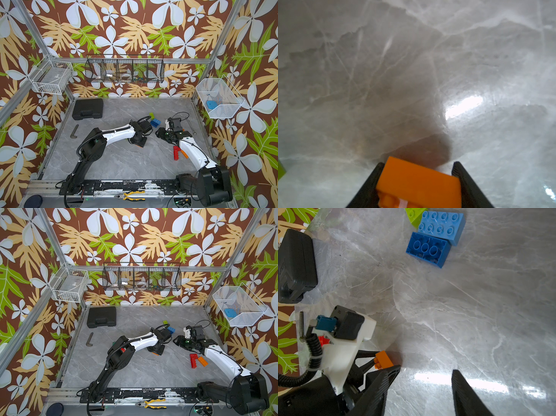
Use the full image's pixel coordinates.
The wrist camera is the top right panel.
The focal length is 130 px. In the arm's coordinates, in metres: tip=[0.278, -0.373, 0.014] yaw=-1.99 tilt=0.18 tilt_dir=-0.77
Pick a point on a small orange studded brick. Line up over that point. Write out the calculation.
Small orange studded brick: at (417, 184)
Where the gripper would land: (417, 161)
Offset right in the image ≈ -0.001 m
Offset up in the image ≈ 0.013 m (measured parallel to the ground, though from here the point appears below the landing spot)
Image right, in the arm's axes = (cos(yaw), sin(yaw)) = (cos(-1.99), sin(-1.99)) = (-0.407, -0.913)
Image up, in the arm's axes = (-sin(yaw), cos(yaw)) = (0.913, -0.407)
Move = offset right × image right + offset up × image up = -0.001 × (-0.407, -0.913) + 0.013 × (0.913, -0.407) = (0.012, -0.004) m
Goal = tip + move = (0.278, -0.373) + (0.012, -0.004) = (0.290, -0.377) m
Length of the move = √(0.012² + (-0.004)²) = 0.013 m
Lined up to begin with (within 0.02 m)? 0.013 < 0.02, so yes
